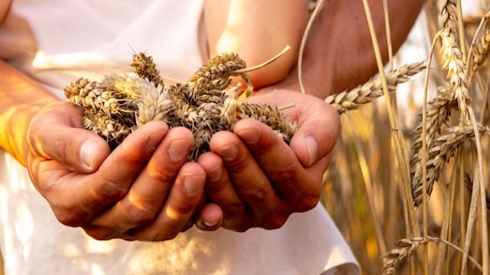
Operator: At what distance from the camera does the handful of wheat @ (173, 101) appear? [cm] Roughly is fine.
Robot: 82
